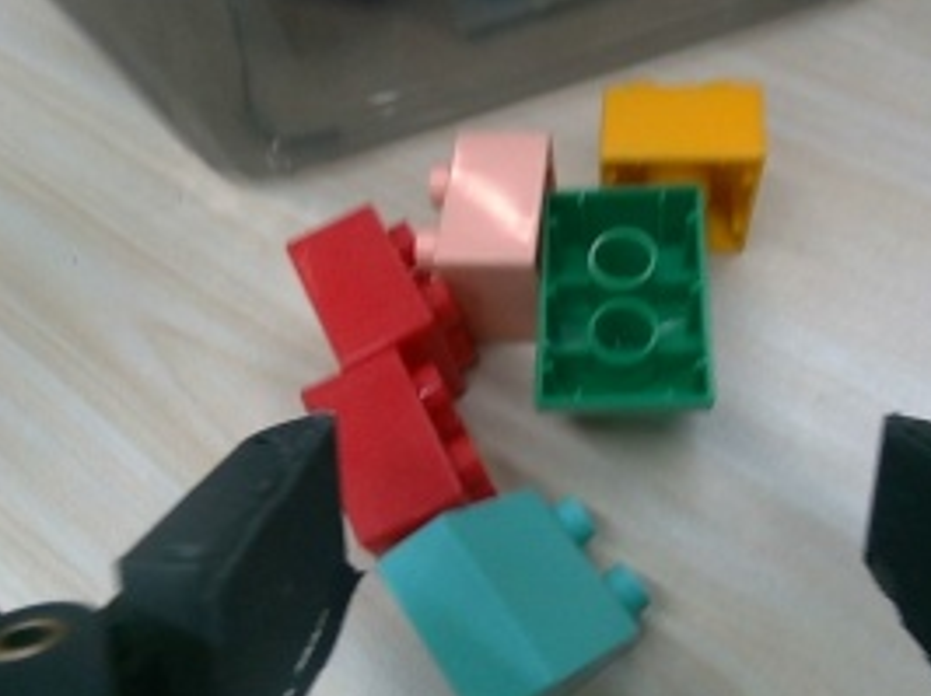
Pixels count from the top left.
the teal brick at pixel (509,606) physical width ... 30 millimetres
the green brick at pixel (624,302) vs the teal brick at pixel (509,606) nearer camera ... the teal brick
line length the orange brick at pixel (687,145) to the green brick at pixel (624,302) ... 34 millimetres
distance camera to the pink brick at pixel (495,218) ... 146 millimetres
